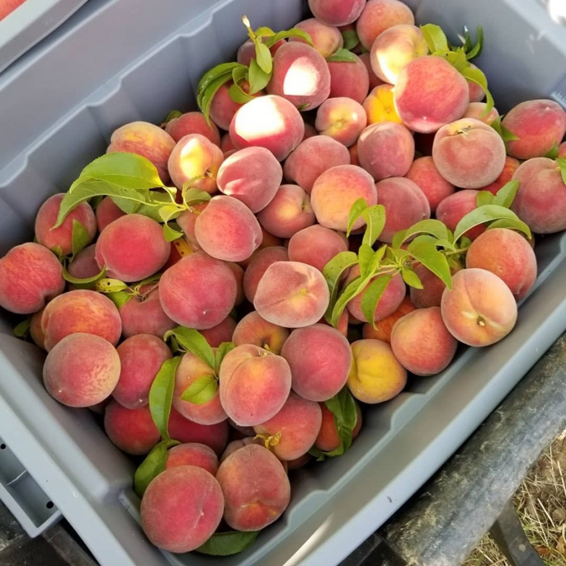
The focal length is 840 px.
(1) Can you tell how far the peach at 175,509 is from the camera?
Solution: Approx. 669 millimeters
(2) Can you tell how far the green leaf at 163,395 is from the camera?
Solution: Approx. 727 millimeters
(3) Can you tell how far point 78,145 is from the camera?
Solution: Approx. 820 millimeters
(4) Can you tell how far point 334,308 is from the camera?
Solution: Approx. 747 millimeters
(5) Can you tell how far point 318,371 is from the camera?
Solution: Approx. 716 millimeters
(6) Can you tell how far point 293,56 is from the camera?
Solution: Approx. 819 millimeters
